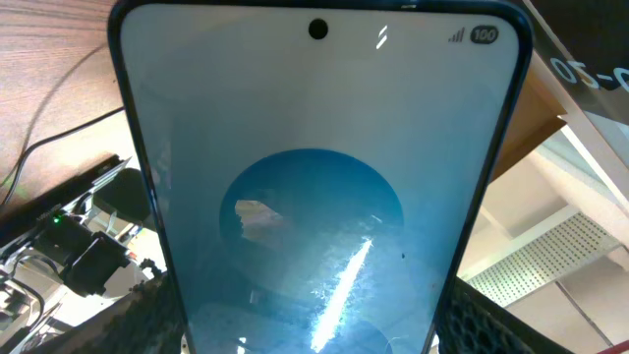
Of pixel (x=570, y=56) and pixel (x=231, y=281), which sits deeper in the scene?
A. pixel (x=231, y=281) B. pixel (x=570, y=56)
B. pixel (x=570, y=56)
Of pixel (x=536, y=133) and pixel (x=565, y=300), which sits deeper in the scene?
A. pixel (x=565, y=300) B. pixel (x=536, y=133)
A. pixel (x=565, y=300)
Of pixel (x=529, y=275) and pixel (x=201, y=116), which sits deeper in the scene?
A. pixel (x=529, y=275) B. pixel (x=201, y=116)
A. pixel (x=529, y=275)
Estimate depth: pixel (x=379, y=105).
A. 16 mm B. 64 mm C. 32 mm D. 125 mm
B. 64 mm
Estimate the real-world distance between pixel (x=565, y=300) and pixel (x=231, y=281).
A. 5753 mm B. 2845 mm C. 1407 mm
B. 2845 mm
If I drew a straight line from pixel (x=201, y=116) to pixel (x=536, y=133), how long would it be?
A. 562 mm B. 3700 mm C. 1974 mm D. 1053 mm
D. 1053 mm
